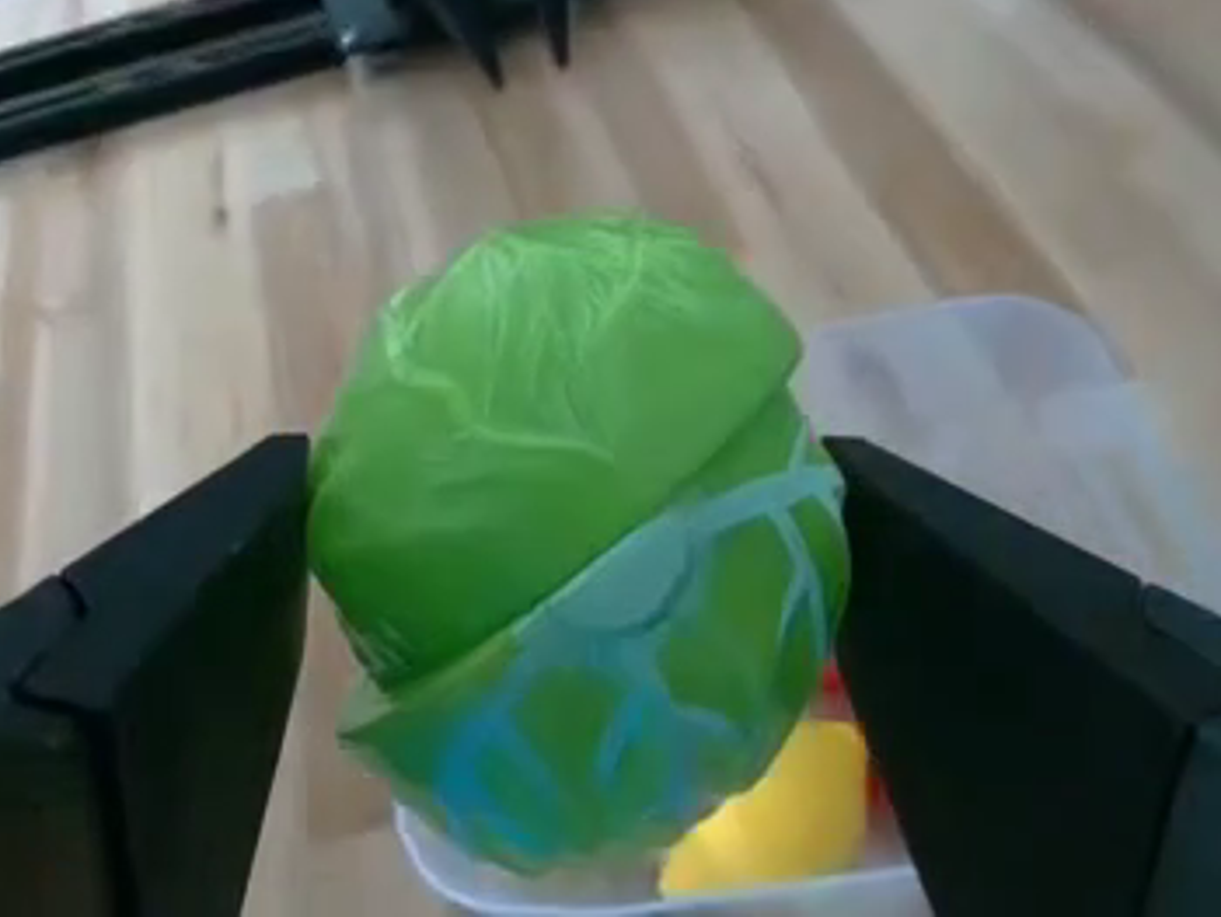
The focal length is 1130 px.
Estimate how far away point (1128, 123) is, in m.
0.445
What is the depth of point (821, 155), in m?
0.464
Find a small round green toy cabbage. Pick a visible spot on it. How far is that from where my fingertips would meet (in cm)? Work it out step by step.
Where the fingertips would meet: at (588, 497), depth: about 11.0 cm
Small round green toy cabbage: at (580, 535), depth: about 8.3 cm
Ahead = object depth - fingertip depth = 8.3 - 11.0 = -2.7 cm
Right of the fingertips: about -0.3 cm
Down from the fingertips: about -0.2 cm
Total distance = sqrt(ahead^2 + right^2 + down^2) = sqrt((-2.7)^2 + (-0.3)^2 + (-0.2)^2) = 2.7 cm
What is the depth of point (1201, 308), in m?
0.383
